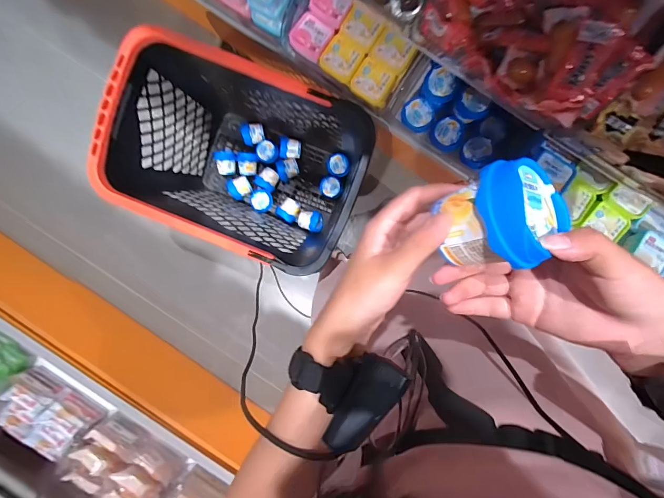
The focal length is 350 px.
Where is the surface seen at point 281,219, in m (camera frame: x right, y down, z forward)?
(-0.165, -0.096, 1.167)

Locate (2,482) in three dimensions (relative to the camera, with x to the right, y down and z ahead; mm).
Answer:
(-1009, 715, 1085)

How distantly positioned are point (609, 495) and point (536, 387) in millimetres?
136

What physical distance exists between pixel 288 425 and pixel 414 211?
0.192 m

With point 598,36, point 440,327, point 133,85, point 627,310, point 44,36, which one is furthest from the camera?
point 44,36

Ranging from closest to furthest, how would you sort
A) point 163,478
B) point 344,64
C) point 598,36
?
1. point 598,36
2. point 344,64
3. point 163,478

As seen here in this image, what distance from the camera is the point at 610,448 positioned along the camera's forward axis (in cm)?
31.7

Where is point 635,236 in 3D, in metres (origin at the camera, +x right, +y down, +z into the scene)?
(0.584, -0.024, 0.683)

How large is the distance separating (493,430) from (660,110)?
44.9 centimetres

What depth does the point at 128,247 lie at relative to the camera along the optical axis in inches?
59.31

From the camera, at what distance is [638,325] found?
0.229 metres

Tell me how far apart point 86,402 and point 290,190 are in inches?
33.63

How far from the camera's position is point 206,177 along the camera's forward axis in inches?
47.59

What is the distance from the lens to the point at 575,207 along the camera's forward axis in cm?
66.2

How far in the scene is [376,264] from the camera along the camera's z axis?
25.3 centimetres

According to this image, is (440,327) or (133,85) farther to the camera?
(133,85)

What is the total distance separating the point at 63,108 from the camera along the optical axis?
138.3 cm

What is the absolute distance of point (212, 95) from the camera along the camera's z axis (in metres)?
1.087

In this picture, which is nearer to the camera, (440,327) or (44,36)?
(440,327)

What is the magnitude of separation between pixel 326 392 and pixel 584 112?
0.468 m

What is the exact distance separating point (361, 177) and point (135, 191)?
1.869 feet

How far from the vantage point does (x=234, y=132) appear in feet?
3.893

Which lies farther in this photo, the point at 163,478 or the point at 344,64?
the point at 163,478
